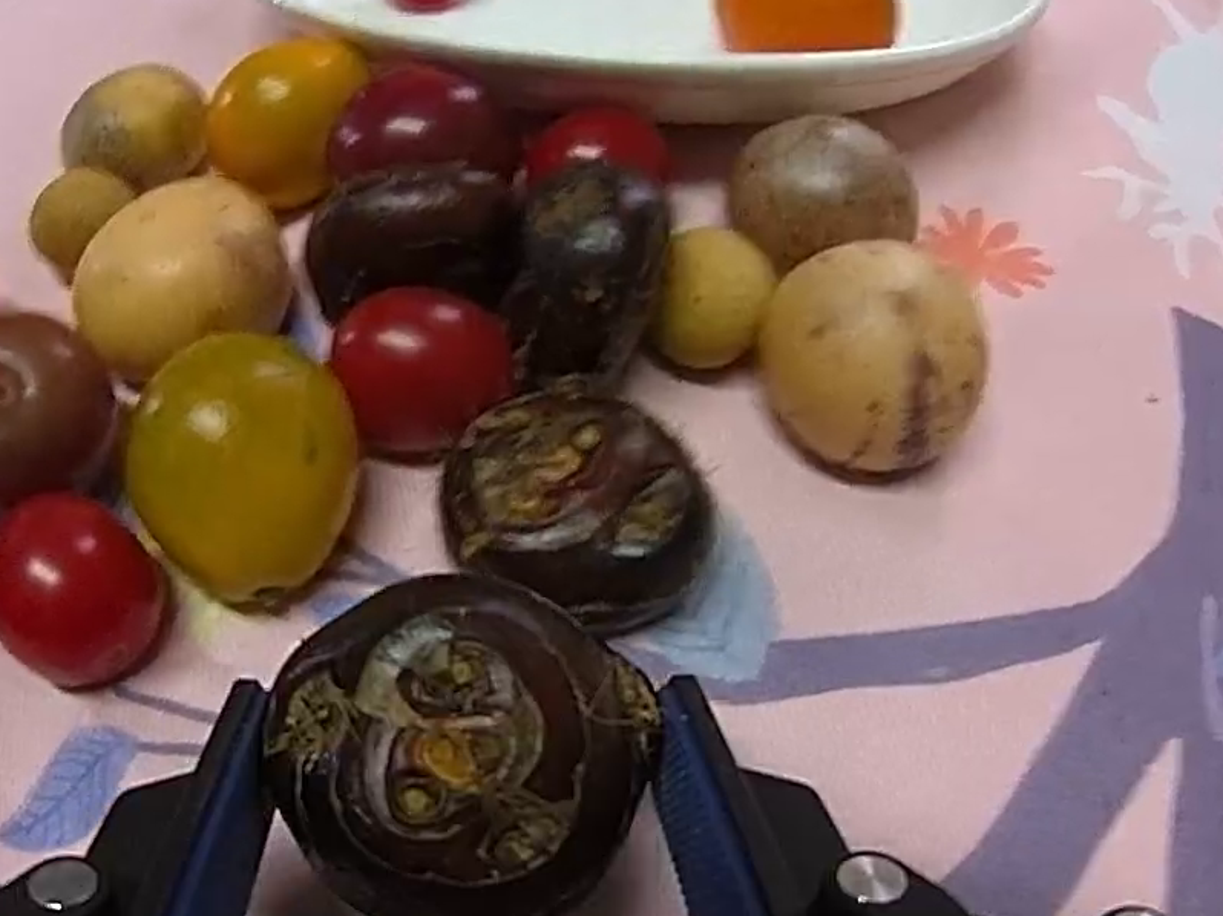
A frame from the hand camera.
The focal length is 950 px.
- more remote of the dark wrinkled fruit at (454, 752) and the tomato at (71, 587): The tomato
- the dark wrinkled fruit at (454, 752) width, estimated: 4.4 cm
